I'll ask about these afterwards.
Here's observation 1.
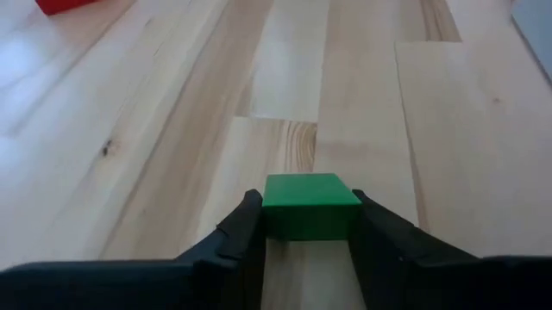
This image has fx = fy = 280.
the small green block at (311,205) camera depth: 9 cm.
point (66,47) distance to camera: 19 cm.
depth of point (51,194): 12 cm.
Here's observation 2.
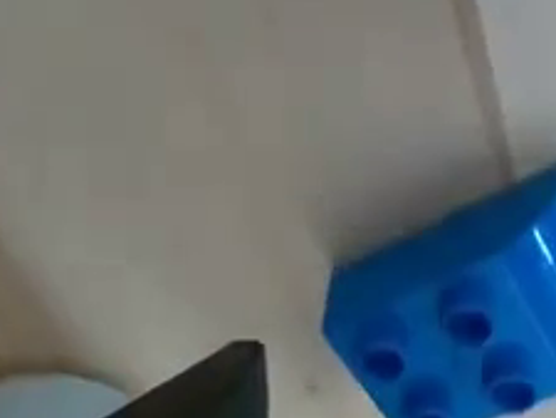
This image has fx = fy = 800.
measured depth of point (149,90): 14 cm.
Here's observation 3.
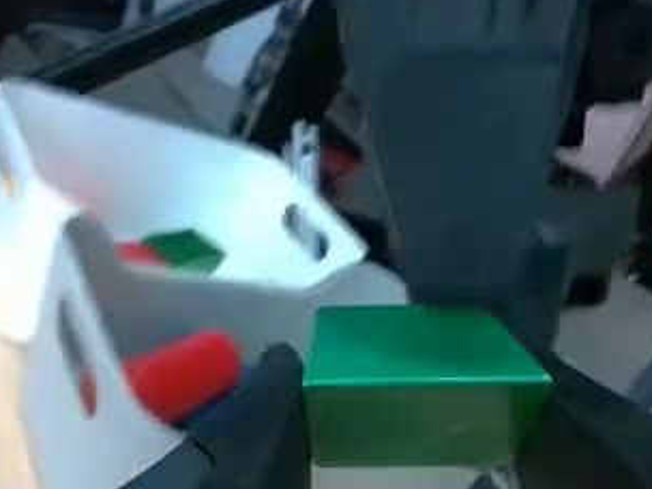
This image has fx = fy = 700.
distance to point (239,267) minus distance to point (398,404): 37 cm.
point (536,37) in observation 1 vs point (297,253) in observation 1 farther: Point (536,37) in observation 1.
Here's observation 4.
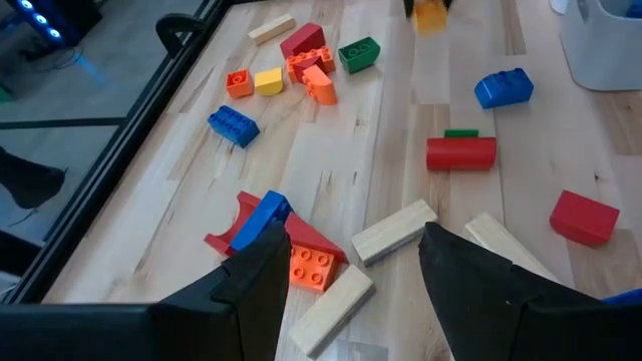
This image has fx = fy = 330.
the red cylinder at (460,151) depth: 30 cm.
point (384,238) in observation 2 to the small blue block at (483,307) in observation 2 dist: 3 cm.
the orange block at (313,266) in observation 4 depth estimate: 28 cm.
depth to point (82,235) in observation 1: 11 cm.
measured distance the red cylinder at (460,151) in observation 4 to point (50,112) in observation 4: 305 cm.
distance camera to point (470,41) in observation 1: 18 cm.
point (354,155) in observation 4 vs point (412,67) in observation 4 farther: Point (412,67) in observation 4.
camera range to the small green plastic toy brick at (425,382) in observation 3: 8 cm.
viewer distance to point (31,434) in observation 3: 28 cm.
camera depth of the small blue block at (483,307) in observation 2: 12 cm.
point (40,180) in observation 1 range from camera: 13 cm.
